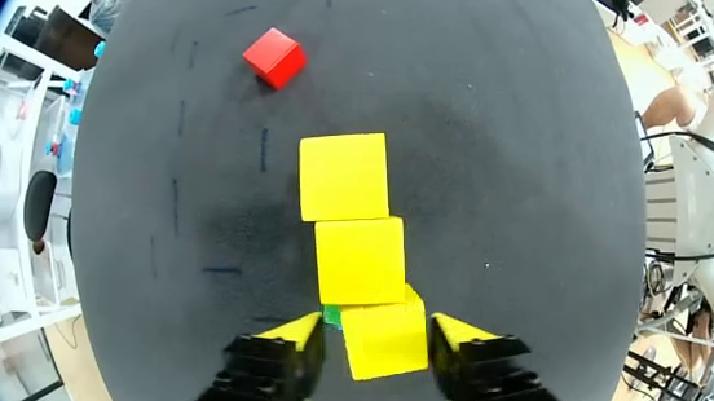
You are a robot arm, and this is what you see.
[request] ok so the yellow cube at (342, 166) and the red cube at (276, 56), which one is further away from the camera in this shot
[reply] The red cube.
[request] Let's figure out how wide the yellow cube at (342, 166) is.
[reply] 1.2 inches.
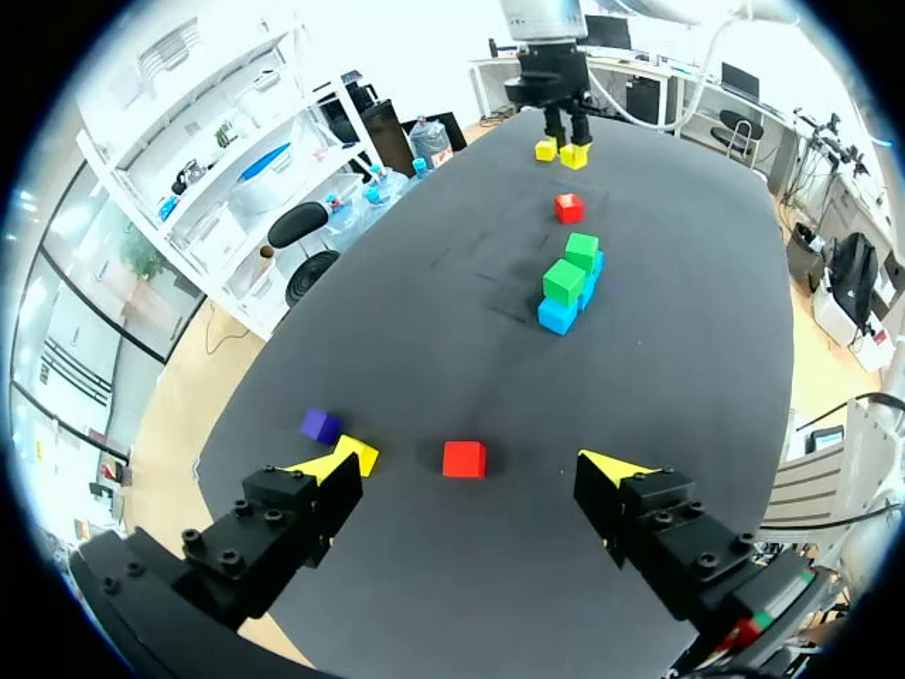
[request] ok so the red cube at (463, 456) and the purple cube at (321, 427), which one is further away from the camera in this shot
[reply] The purple cube.
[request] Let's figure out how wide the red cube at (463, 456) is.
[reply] 1.3 inches.
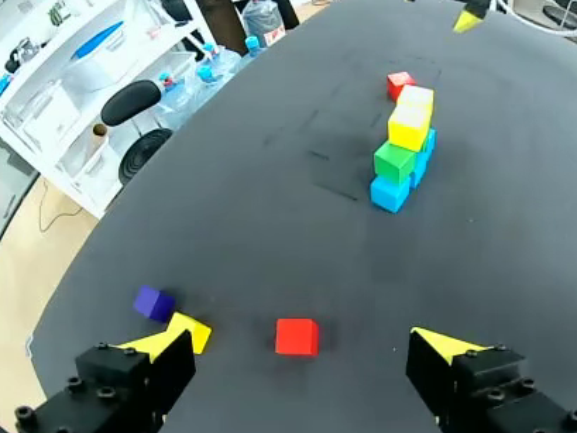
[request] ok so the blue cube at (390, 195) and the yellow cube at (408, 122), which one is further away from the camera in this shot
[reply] The blue cube.
